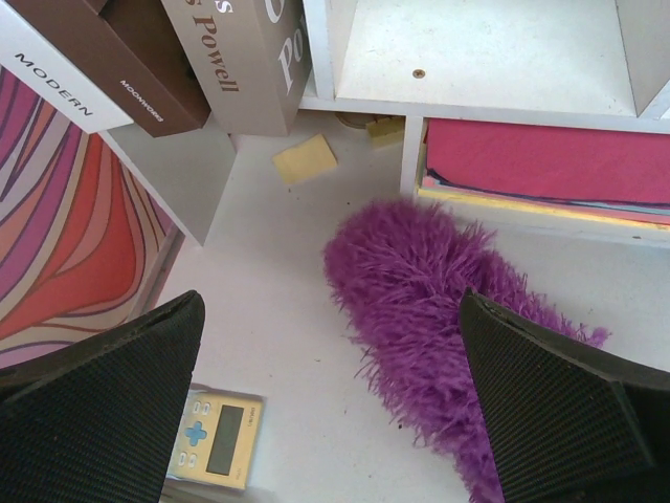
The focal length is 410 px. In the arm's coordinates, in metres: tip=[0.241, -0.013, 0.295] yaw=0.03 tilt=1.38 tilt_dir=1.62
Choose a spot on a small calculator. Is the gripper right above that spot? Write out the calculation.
Small calculator: pixel (213, 453)
Where the gripper would land: (359, 410)
Gap right in the picture ~ -0.137 m
Gap up in the picture ~ -0.037 m
Picture right, in the arm's axes = (cos(yaw), sin(yaw)) = (cos(0.03), sin(0.03)) = (1.000, 0.030)
Picture up, in the arm's axes = (-sin(yaw), cos(yaw)) = (-0.030, 1.000)
Move = gap right * picture right + gap up * picture up = -0.137 * (1.000, 0.030) + (-0.037) * (-0.030, 1.000) = (-0.136, -0.041) m
Target = tip + move = (0.241, -0.013) + (-0.136, -0.041) = (0.105, -0.054) m
Distance to move = sqrt((-0.136)**2 + (-0.041)**2) = 0.142 m
Lined up (within 0.02 m)? 0.142 >= 0.02, so no
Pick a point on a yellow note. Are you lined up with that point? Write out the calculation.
Yellow note: pixel (308, 159)
Where the gripper would land: (359, 410)
Gap right in the picture ~ -0.058 m
Gap up in the picture ~ 0.314 m
Picture right, in the arm's axes = (cos(yaw), sin(yaw)) = (cos(0.03), sin(0.03)) = (1.000, 0.030)
Picture up, in the arm's axes = (-sin(yaw), cos(yaw)) = (-0.030, 1.000)
Move = gap right * picture right + gap up * picture up = -0.058 * (1.000, 0.030) + 0.314 * (-0.030, 1.000) = (-0.067, 0.312) m
Target = tip + move = (0.241, -0.013) + (-0.067, 0.312) = (0.174, 0.299) m
Distance to move = sqrt((-0.067)**2 + 0.312**2) = 0.319 m
Lined up (within 0.02 m)? 0.319 >= 0.02, so no
